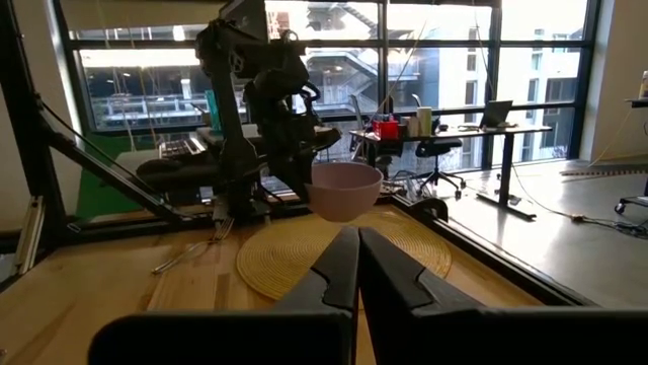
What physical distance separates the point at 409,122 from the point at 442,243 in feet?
6.52

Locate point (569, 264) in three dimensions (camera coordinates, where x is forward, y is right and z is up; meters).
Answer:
(2.063, 1.512, -0.506)

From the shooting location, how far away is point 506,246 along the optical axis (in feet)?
7.64

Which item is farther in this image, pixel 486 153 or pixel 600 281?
pixel 486 153

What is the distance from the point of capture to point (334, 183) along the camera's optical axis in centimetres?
61.6

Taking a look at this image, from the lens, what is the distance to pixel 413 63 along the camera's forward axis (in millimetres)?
3616

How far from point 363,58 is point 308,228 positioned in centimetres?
313.1

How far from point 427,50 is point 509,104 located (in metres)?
1.18

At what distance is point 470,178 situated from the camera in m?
3.73

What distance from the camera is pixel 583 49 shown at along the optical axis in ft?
13.75

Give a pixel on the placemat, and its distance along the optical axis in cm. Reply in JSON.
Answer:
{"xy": [304, 256], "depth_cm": 55.9}

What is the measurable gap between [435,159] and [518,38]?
1897mm

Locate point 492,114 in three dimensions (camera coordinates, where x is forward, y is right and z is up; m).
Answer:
(2.870, 1.420, 0.610)

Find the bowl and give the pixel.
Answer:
(345, 189)

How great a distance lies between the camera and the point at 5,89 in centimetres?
55.3

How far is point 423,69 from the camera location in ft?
12.02

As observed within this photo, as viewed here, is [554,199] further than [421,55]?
No

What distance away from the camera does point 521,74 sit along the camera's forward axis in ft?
13.31

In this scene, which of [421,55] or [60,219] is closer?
[60,219]
